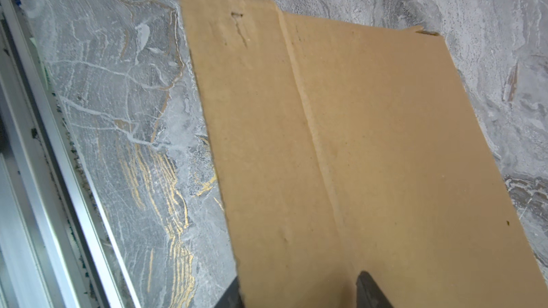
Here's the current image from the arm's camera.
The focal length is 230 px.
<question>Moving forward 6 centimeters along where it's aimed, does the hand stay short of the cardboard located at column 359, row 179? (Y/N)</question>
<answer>N</answer>
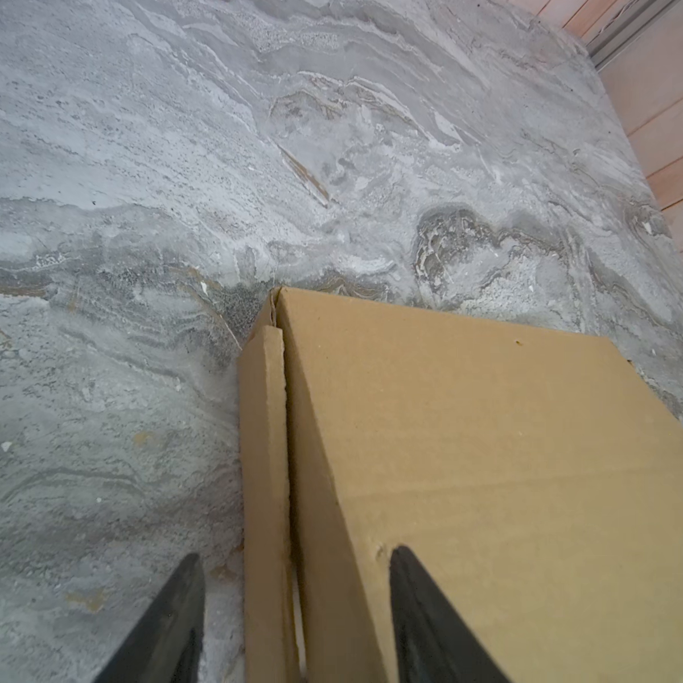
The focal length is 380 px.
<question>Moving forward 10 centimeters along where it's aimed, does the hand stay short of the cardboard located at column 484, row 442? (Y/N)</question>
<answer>N</answer>
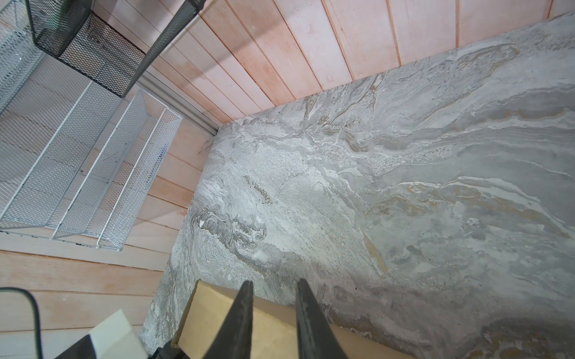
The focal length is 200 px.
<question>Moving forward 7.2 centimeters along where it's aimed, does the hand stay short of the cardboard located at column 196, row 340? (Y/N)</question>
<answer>N</answer>
